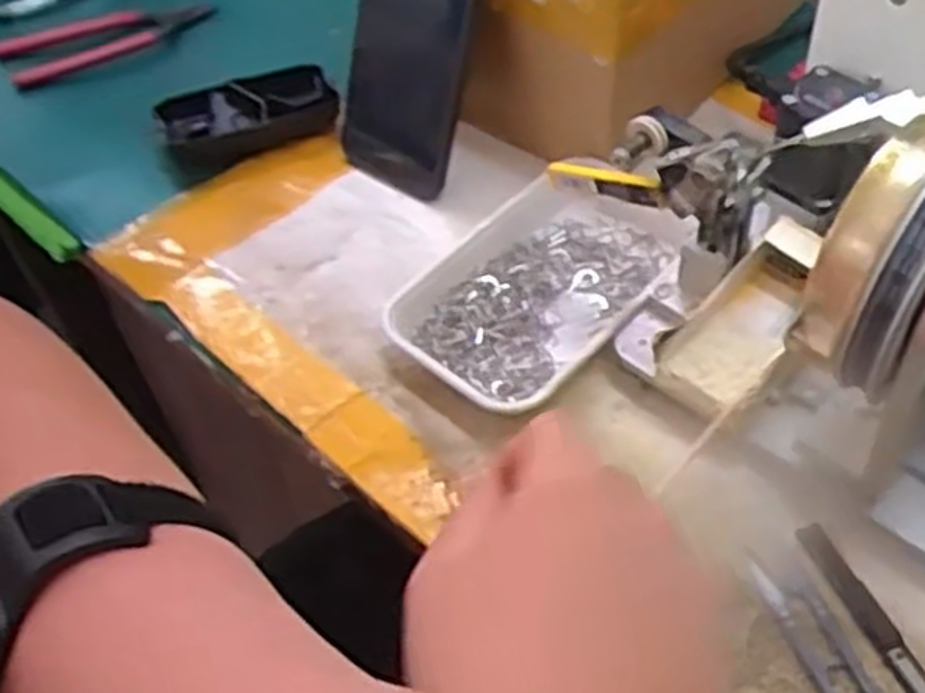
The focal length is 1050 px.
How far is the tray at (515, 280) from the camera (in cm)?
55.9
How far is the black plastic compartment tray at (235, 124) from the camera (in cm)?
64.2
